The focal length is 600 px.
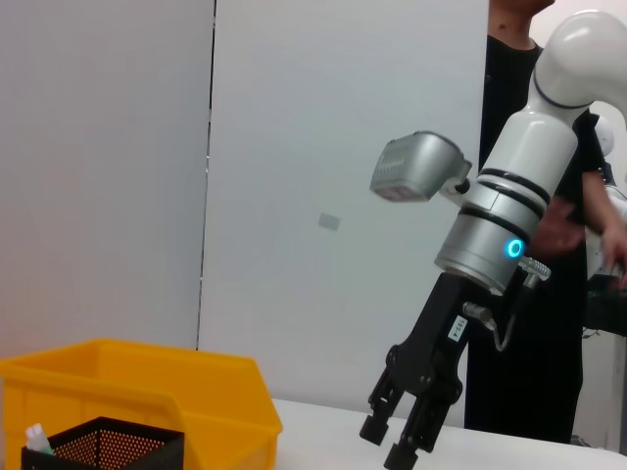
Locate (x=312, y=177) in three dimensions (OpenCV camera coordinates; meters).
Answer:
(0.009, -0.086, 0.864)

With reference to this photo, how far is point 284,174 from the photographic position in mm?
875

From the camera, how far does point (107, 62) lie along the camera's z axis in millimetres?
693

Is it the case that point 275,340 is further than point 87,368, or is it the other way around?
point 275,340

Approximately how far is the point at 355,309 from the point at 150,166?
0.342m

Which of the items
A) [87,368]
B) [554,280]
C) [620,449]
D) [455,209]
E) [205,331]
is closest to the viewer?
[87,368]

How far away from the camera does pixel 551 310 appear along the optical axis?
1.093m

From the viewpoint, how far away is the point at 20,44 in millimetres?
576

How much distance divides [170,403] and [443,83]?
0.573m

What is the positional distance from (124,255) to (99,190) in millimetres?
93

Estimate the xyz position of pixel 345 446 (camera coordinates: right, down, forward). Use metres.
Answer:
(0.045, 0.241, 0.688)

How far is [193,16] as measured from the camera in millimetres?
858

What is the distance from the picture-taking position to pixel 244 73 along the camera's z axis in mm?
891

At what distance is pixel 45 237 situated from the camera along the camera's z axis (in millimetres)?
619

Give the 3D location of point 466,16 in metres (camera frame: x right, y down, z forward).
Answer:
(0.215, -0.297, 0.807)

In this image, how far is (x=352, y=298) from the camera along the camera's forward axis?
2.788 ft

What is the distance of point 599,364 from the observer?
7.032ft

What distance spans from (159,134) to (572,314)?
798 millimetres

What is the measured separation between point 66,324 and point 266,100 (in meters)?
0.426

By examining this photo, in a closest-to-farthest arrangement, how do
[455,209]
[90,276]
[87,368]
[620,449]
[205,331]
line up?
1. [87,368]
2. [90,276]
3. [455,209]
4. [205,331]
5. [620,449]

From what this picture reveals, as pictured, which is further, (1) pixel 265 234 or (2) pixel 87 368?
(1) pixel 265 234

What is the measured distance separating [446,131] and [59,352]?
0.552 m

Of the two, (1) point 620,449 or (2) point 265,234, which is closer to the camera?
(2) point 265,234
